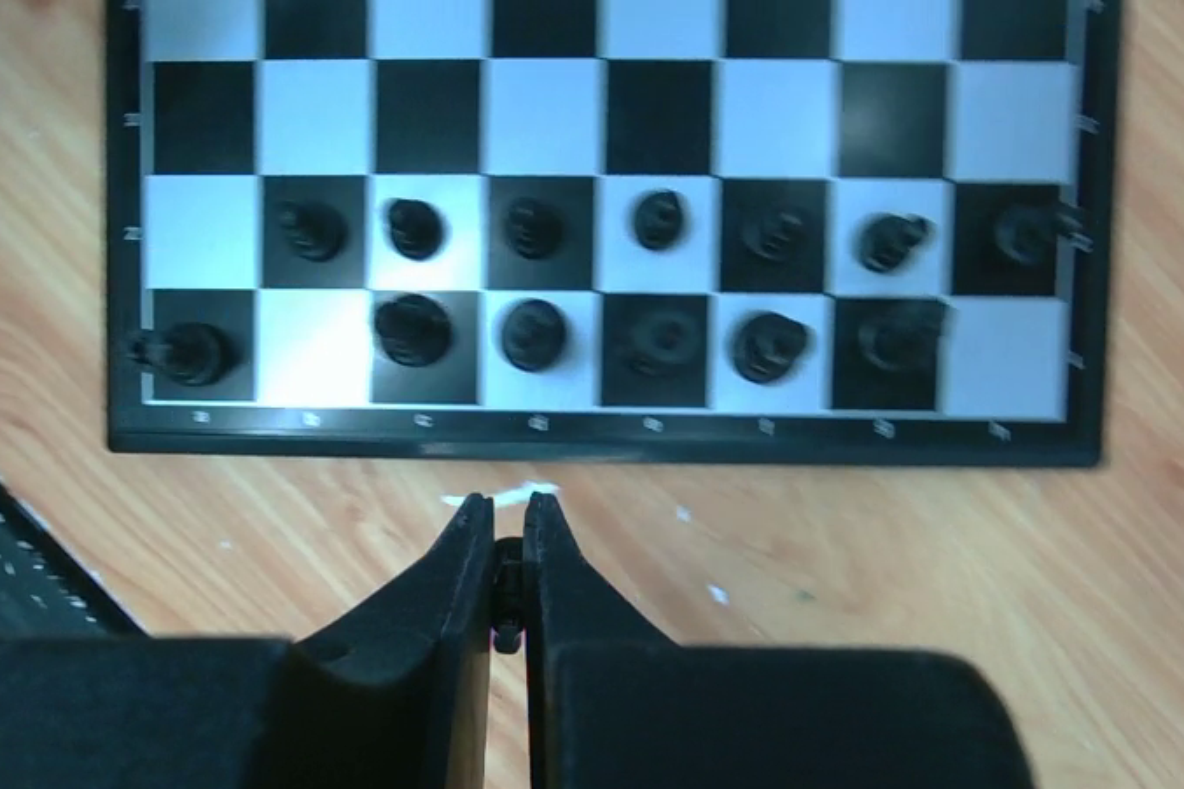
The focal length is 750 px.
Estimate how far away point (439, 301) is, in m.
0.206
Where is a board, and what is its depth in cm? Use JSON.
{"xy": [780, 191], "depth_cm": 20.1}
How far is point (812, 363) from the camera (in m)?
0.203
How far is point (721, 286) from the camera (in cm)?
20.3
